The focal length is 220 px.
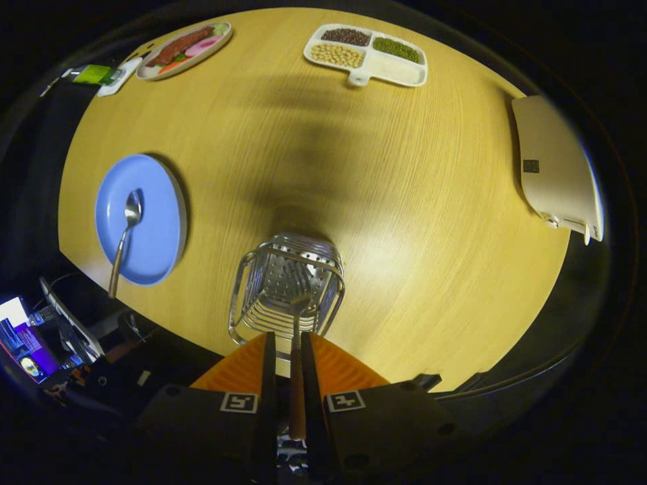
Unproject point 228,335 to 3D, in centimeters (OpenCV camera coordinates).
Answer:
(-13.9, 16.0, 28.2)

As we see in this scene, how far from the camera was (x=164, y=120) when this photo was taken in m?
0.211

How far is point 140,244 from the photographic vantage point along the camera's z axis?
248 mm

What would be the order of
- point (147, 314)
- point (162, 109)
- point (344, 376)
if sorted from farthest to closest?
point (147, 314), point (162, 109), point (344, 376)

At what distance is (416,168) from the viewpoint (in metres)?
0.208

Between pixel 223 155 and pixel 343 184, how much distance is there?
145mm

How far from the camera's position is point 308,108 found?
0.666 feet

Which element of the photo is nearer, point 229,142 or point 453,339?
point 229,142

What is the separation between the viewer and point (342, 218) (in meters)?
0.229

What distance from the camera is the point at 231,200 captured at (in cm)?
23.5

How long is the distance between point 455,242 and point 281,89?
283mm

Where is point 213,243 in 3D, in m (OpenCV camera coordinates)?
(-0.134, 0.001, 0.249)

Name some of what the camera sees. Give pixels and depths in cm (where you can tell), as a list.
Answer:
- plate (158, 202): 23.1 cm
- fork (298, 323)
- holder (286, 286)
- spoon (125, 239): 23.6 cm
- counter (391, 202): 21.9 cm

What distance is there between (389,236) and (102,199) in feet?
1.384

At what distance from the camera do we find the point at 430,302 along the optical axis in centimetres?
23.9

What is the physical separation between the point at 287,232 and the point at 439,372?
35.1cm

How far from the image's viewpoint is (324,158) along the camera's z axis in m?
0.216
